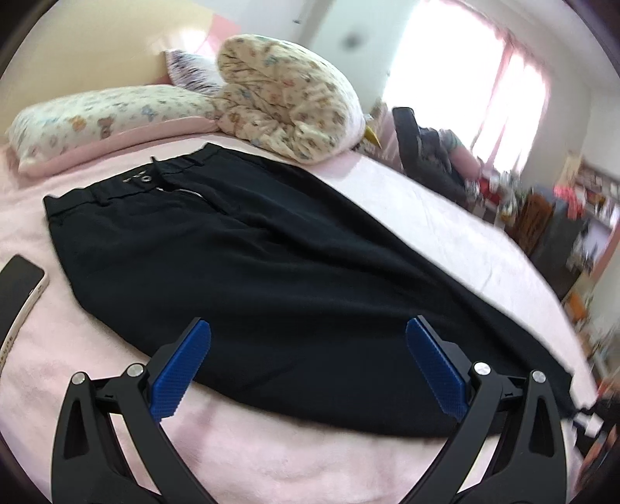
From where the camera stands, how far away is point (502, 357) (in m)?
0.237

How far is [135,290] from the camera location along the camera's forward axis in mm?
146

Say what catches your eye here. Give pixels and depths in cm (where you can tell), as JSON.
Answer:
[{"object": "waistband", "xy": [128, 185], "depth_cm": 25.4}, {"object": "white-edged smartphone", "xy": [19, 287]}, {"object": "pink fleece bed cover", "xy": [271, 457], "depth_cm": 10.0}]

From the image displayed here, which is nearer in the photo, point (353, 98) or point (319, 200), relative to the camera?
point (319, 200)

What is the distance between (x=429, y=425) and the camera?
0.445 feet

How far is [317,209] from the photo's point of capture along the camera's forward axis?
1.250 ft

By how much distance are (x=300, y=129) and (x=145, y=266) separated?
541 mm

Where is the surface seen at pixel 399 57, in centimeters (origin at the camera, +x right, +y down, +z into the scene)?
(90.0, -196.2, 165.6)

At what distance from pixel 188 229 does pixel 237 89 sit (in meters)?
0.621

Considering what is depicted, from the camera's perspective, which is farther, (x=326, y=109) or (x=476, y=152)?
(x=476, y=152)

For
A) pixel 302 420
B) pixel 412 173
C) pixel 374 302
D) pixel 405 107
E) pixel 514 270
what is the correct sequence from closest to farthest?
pixel 302 420
pixel 374 302
pixel 514 270
pixel 405 107
pixel 412 173

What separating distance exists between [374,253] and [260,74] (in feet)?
2.102

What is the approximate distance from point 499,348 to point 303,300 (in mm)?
303

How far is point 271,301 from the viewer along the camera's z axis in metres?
0.193

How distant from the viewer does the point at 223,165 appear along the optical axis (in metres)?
0.402

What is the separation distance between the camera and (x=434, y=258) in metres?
0.456

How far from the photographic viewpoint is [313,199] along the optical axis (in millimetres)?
409

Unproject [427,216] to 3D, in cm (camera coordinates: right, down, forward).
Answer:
(37.4, -11.8, 68.8)
